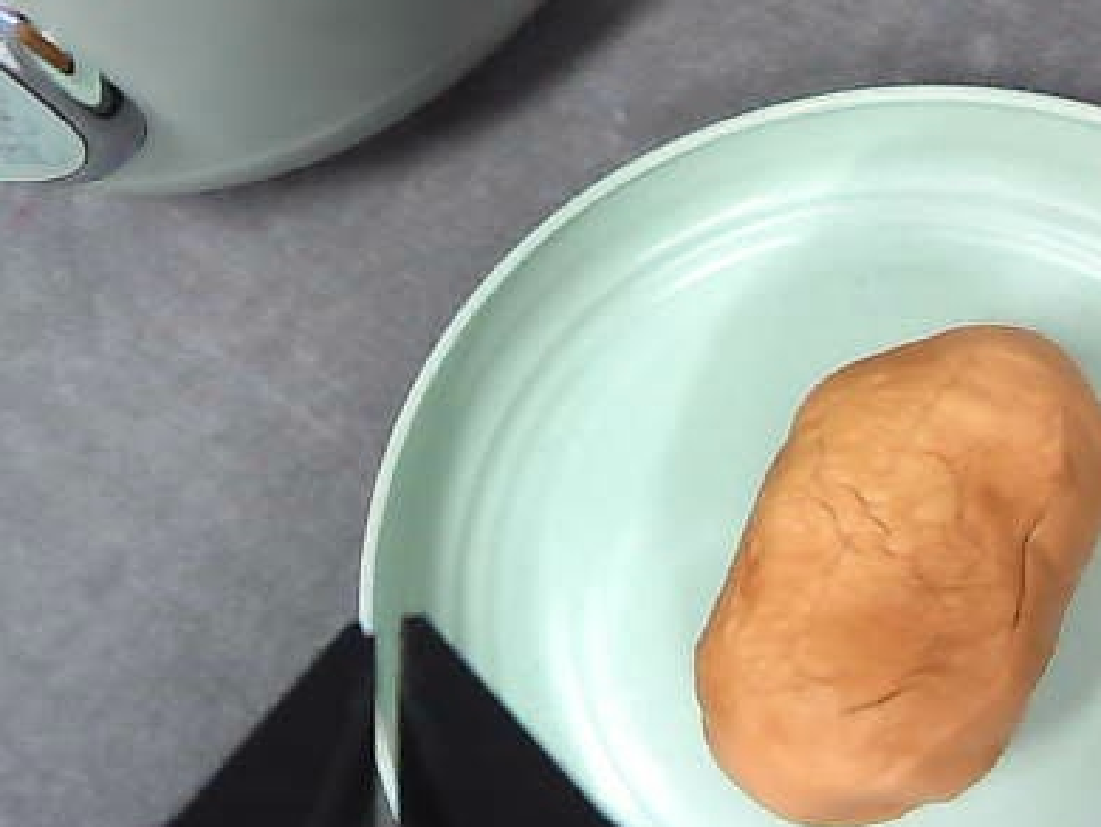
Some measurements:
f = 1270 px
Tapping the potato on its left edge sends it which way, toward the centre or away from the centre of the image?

Away from the centre.

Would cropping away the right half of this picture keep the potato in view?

No.

